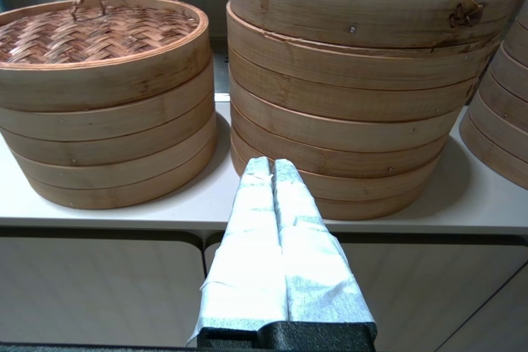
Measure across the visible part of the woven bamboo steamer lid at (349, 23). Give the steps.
Real span ~ 21.1 cm
Edges: (251, 23), (506, 23)
Span in pixels = 506 - 251 = 255 px
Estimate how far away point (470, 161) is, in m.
0.456
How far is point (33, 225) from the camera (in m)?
0.383
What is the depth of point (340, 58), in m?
0.260
